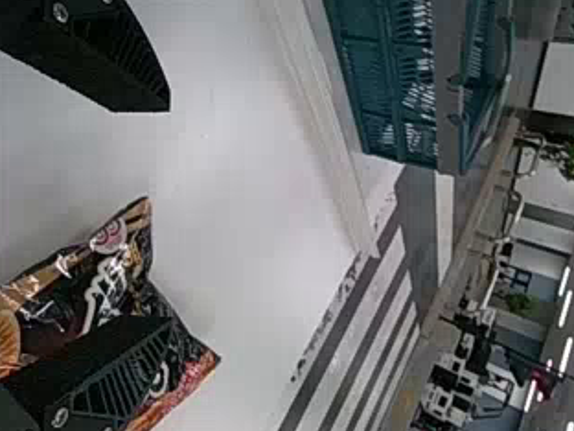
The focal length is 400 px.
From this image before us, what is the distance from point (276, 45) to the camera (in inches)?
15.69

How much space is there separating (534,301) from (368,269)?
13636mm

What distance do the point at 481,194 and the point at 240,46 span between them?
24.824 feet

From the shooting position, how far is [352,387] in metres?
3.827

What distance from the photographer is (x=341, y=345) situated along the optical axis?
3.180 meters

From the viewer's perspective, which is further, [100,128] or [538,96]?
[538,96]

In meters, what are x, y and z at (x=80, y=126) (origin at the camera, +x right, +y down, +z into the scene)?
(-0.139, -0.060, 0.279)

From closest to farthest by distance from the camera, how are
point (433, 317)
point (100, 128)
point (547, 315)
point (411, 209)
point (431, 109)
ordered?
point (100, 128), point (431, 109), point (411, 209), point (433, 317), point (547, 315)

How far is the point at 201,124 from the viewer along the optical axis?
36.0cm

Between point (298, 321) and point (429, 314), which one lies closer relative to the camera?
point (298, 321)

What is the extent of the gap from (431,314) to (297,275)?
6264mm

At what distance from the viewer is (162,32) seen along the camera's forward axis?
11.87 inches

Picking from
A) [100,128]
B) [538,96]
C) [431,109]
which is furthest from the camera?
[538,96]

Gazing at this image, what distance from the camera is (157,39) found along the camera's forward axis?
0.301m

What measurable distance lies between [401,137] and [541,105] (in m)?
11.461

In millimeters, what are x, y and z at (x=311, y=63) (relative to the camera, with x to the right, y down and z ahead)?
(25, -151, 395)

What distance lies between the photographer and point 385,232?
127.45 inches

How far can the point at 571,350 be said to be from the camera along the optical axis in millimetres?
8604

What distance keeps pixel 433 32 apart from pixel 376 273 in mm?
3132

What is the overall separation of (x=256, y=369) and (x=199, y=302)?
19.1cm

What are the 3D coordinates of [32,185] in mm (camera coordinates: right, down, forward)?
(-162, -19, 265)

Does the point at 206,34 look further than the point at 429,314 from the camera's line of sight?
No

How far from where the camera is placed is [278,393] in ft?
2.096
